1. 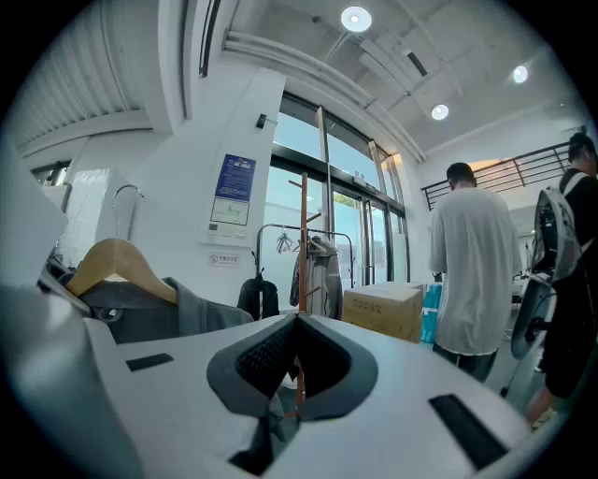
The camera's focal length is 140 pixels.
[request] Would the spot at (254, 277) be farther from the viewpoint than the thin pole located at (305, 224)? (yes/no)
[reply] Yes
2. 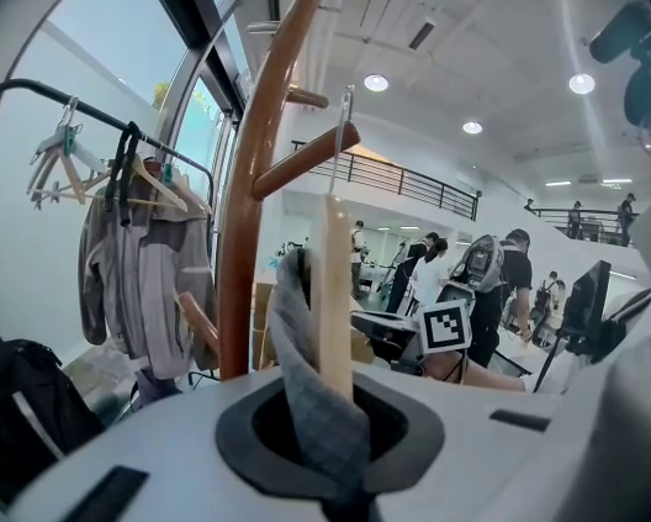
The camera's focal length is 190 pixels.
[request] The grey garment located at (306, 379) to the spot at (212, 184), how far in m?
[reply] 1.13
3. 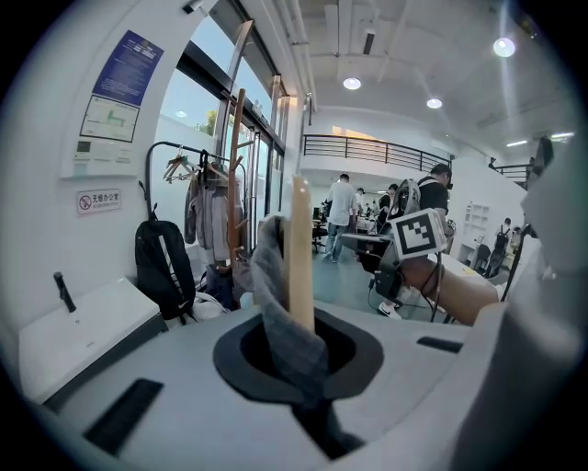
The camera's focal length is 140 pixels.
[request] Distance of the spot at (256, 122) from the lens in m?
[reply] 2.00
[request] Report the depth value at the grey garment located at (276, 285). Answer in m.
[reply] 0.09
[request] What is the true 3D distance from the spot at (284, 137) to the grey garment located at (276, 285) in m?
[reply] 4.50
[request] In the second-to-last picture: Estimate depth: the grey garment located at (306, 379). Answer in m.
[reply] 0.07
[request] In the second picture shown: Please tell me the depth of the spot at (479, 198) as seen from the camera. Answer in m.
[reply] 4.61
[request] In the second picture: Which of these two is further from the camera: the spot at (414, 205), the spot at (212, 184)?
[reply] spot at (414, 205)
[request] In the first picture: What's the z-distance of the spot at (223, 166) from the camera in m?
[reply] 1.08
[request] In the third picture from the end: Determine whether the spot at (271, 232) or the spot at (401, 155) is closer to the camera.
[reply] spot at (271, 232)
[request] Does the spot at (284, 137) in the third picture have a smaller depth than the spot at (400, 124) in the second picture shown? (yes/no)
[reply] Yes
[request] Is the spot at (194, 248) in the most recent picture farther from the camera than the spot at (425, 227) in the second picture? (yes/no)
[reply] No
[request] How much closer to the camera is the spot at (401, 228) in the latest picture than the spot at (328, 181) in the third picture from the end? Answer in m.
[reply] 1.78
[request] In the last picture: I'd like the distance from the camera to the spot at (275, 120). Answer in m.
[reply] 2.69
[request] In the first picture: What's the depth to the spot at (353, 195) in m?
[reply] 2.28
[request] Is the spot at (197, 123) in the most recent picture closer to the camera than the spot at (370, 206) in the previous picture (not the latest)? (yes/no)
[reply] Yes
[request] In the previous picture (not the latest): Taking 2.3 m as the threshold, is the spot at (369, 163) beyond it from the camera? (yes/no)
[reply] Yes
